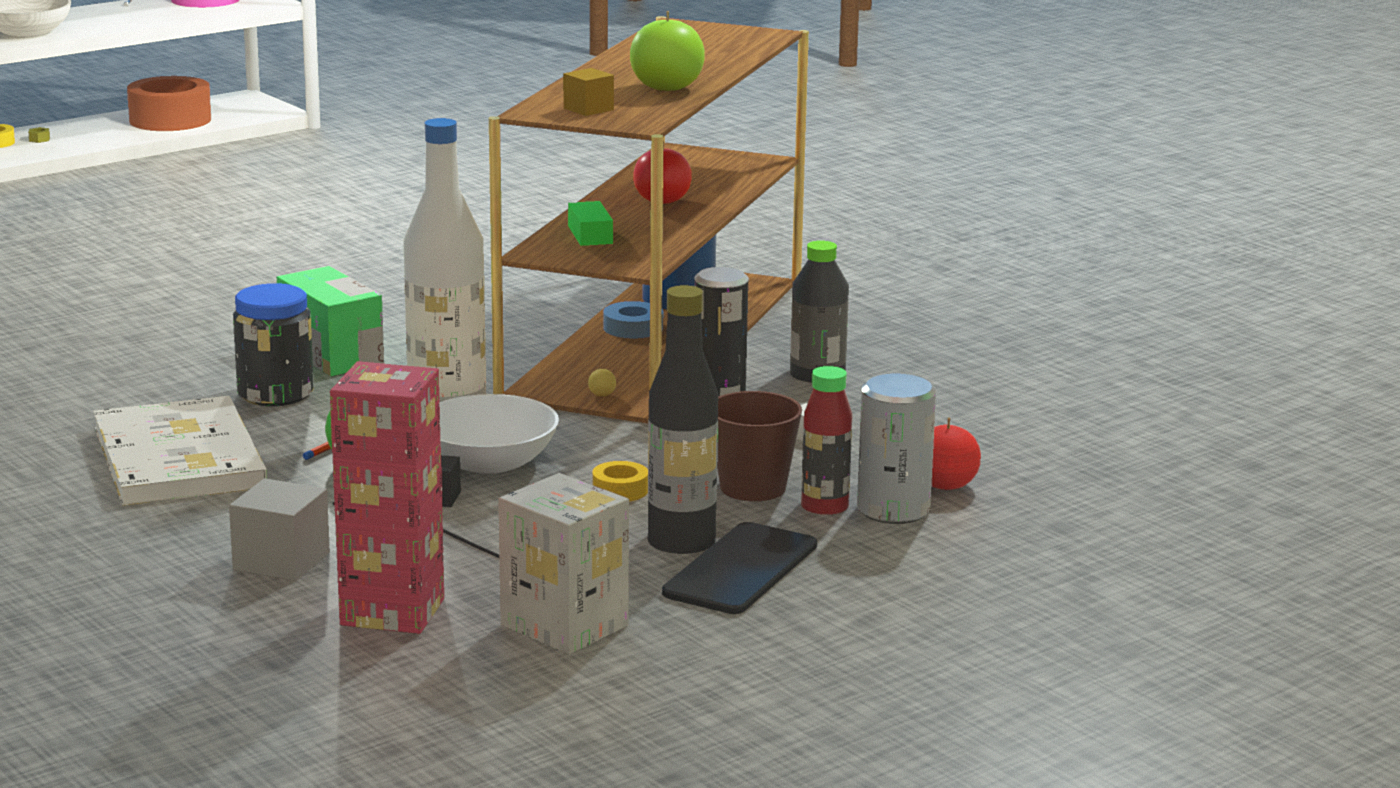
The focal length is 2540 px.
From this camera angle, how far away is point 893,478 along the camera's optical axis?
2250mm

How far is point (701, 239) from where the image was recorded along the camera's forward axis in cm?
254.7

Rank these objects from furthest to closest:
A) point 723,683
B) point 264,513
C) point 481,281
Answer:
point 481,281 → point 264,513 → point 723,683

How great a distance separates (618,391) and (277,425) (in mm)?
340

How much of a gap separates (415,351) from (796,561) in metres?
0.47

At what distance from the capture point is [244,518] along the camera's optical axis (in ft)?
7.02

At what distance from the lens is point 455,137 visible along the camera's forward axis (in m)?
2.37

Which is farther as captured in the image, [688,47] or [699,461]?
[688,47]

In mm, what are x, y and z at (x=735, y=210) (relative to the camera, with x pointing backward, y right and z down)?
(-2639, 37, -191)

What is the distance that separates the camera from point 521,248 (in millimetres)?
2512

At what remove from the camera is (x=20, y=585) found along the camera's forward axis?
212.9cm

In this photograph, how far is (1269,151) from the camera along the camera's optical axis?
3.42m

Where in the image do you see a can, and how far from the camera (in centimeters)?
[725, 326], 248.4 centimeters

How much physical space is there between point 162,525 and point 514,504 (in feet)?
1.31

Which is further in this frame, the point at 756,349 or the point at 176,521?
the point at 756,349

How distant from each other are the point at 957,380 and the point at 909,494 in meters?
0.37

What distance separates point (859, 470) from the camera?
227.6cm

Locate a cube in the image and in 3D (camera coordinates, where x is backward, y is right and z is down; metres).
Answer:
[279, 529], at (-2.131, -0.353, 0.114)

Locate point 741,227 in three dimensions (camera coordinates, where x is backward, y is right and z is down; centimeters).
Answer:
(-307.2, 5.0, -20.2)
